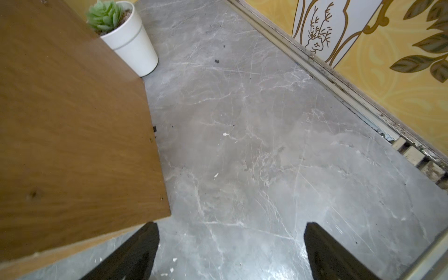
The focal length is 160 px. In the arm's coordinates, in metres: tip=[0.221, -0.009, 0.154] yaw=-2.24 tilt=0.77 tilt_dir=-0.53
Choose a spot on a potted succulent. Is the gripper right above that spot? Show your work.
Potted succulent: pixel (131, 43)
Going straight down, the gripper lands at: (243, 206)
Error right in the picture ≈ -0.183 m
Error up in the picture ≈ 0.246 m
Picture right, in the arm's axes = (cos(yaw), sin(yaw)) = (cos(-2.24), sin(-2.24)) = (-0.620, -0.784)
Picture up, in the arm's axes = (-sin(yaw), cos(yaw)) = (0.784, -0.620)
Move = error right * picture right + error up * picture up = -0.183 * (-0.620, -0.784) + 0.246 * (0.784, -0.620) = (0.306, -0.009) m
New position = tip + move = (0.221, -0.009) + (0.306, -0.009) = (0.527, -0.018) m
Distance to move = sqrt(0.306^2 + (-0.009)^2) = 0.306 m
Lined up (within 0.02 m)? 0.306 >= 0.02, so no
